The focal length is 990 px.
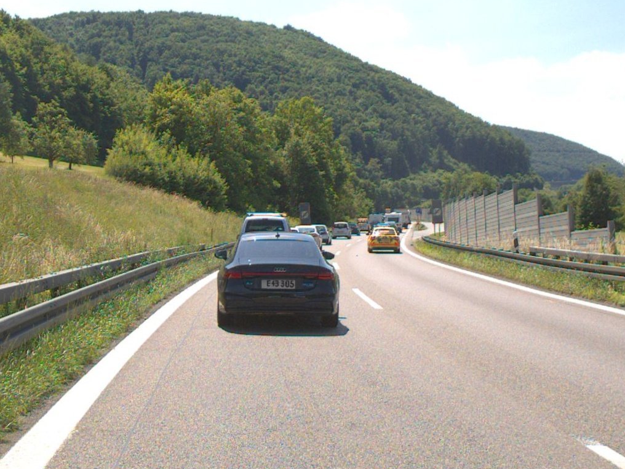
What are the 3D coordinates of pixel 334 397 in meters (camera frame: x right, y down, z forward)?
(0.20, 1.41, 9.07)

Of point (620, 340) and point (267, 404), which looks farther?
point (620, 340)

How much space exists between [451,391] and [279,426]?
7.92ft

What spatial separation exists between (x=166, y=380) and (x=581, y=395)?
13.1 feet

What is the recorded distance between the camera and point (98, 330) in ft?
37.1

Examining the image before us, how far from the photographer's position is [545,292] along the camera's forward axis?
2445cm

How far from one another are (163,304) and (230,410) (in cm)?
1106

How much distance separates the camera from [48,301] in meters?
11.0

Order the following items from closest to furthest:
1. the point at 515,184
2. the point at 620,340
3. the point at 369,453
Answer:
the point at 369,453, the point at 620,340, the point at 515,184

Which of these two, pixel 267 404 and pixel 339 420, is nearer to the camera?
pixel 339 420

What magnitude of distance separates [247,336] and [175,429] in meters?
6.39

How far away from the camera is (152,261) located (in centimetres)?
2213

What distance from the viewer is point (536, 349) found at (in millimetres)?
12953

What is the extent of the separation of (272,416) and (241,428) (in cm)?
63

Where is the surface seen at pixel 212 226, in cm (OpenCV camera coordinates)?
(-692, -51, 6843)

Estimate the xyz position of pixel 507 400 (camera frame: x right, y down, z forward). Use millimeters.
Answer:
(1760, 1434, 9222)

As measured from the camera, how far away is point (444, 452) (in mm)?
7015

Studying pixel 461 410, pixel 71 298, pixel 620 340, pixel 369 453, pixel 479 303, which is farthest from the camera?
pixel 479 303

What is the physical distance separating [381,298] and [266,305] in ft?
25.9

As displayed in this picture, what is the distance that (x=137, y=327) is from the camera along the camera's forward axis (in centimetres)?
1473

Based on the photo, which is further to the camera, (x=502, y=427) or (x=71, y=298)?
(x=71, y=298)

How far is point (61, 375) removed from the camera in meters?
9.25

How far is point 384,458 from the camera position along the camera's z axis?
682 cm
